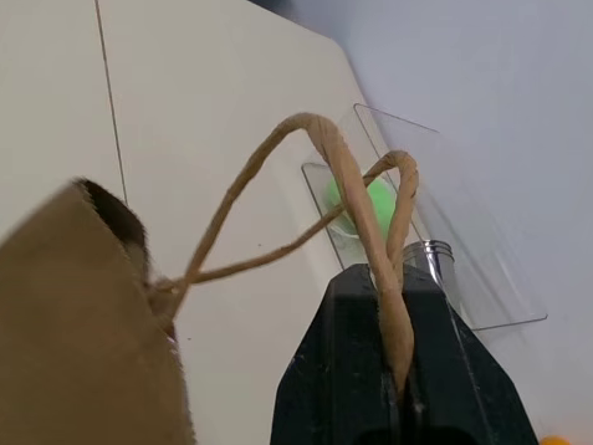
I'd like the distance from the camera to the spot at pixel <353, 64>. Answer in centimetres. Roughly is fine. 77
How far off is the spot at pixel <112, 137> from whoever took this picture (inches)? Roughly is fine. 15
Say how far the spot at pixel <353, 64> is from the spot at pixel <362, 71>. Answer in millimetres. 25
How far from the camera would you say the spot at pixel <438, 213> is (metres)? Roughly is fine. 0.61
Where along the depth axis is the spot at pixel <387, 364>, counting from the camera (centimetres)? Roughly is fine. 6
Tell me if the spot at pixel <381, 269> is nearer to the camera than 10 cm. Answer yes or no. Yes
